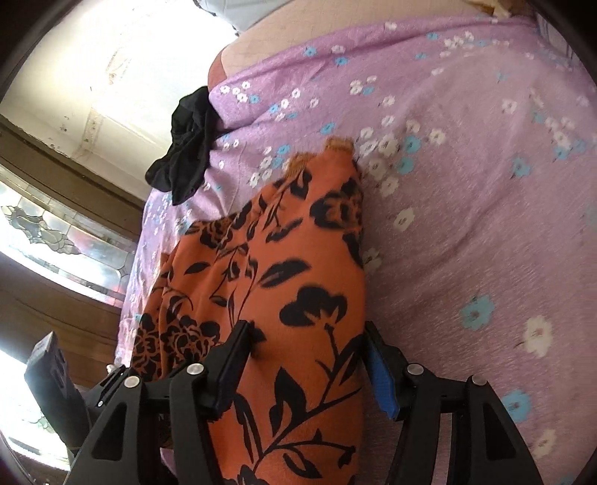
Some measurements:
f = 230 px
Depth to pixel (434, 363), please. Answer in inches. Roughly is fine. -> 5 inches.
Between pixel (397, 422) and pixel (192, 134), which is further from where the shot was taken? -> Pixel (192, 134).
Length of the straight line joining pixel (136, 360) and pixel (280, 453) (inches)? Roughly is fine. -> 7 inches.
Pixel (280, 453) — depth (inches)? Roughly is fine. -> 3 inches.
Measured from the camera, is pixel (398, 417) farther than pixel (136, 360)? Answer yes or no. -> No.
